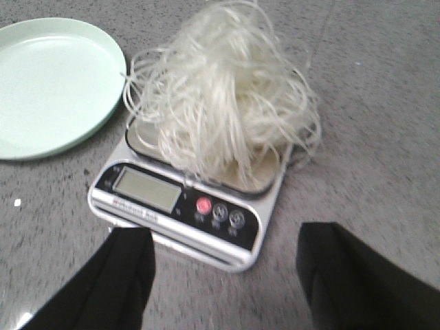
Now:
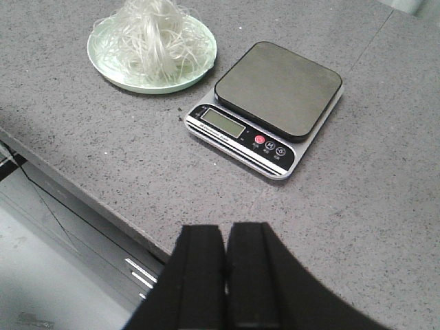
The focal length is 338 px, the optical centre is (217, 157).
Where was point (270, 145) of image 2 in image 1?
[220, 212]
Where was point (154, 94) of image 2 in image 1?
[45, 157]
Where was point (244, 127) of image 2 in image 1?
[178, 189]
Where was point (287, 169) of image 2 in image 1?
[251, 248]
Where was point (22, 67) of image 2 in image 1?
out of view
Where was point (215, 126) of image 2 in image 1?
[136, 198]
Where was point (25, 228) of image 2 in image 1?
out of view
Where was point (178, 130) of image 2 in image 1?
[86, 210]
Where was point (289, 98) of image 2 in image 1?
hidden
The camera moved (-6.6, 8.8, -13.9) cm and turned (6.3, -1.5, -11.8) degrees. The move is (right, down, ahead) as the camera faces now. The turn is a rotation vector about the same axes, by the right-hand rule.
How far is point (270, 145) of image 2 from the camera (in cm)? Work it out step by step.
Same point in image 1: (220, 212)
Lens distortion: small
With the camera's turn undone = (220, 212) rotated by (-6.3, 1.5, 11.8) degrees = (214, 251)
Disparity in y = 251 − 145 = 106 px
Pixels from centre = 251 − 157 = 94 px
Depth = (focal length × move down − pixels from centre × move ahead) / disparity = (338 × 8.8 − 94 × (-13.9)) / 106 = (2974.4 − (-1306.6)) / 106 = 4281 / 106 = 40.4 cm
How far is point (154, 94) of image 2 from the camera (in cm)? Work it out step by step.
Same point in image 1: (45, 157)
Lens distortion: small
With the camera's turn undone = (45, 157) rotated by (-6.3, 1.5, 11.8) degrees = (56, 160)
Disparity in x = 56 − 154 = -98 px
Pixels from centre = 56 − 217 = -161 px
Depth = (focal length × move right − pixels from centre × move ahead) / disparity = (338 × (-6.6) − (-161) × (-13.9)) / (-98) = (-2230.8 − 2237.9) / (-98) = -4468.7 / (-98) = 45.6 cm
